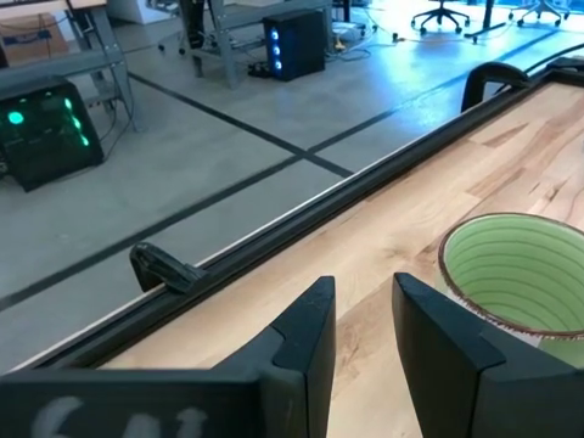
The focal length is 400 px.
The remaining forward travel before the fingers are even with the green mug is 11.2 cm.
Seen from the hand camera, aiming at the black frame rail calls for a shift down.
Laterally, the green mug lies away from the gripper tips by 11.3 cm right.
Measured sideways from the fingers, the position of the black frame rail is 17.7 cm left.
